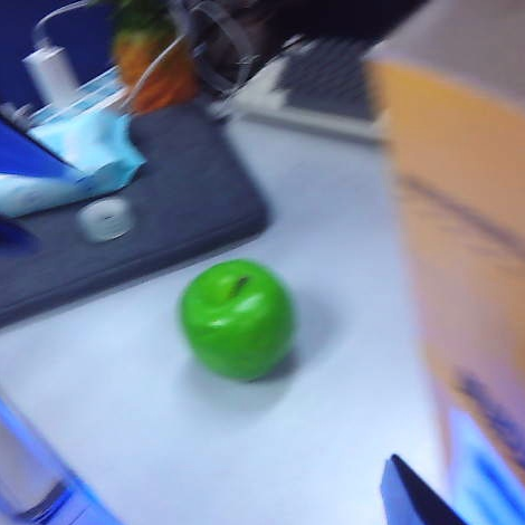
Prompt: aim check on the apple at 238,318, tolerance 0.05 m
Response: No

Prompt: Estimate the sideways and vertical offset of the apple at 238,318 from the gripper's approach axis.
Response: Shift 6 mm to the right and 115 mm down.

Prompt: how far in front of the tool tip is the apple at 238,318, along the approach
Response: About 196 mm, forward only.

